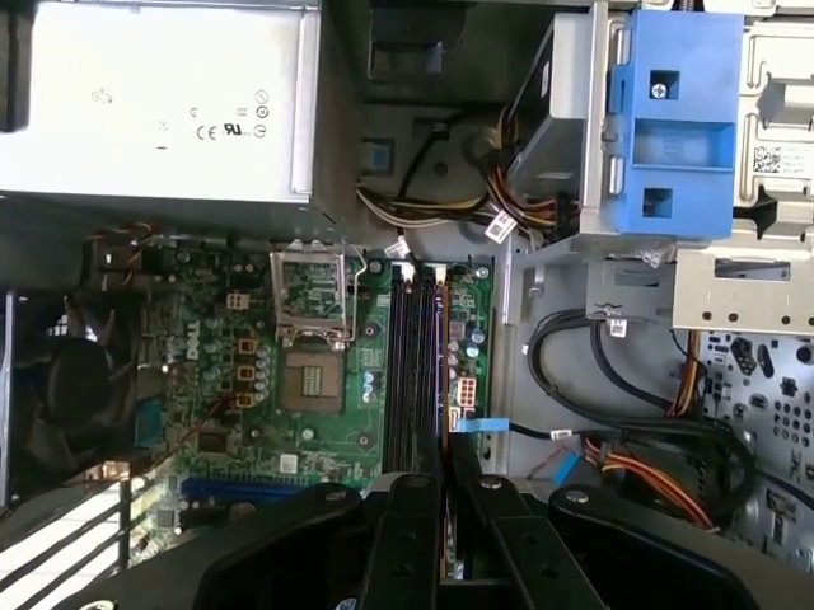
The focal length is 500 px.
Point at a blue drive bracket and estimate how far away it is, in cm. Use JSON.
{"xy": [674, 92], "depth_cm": 18.3}
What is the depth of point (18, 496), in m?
0.21
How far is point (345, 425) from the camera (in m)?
0.34
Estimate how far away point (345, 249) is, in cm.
32.1
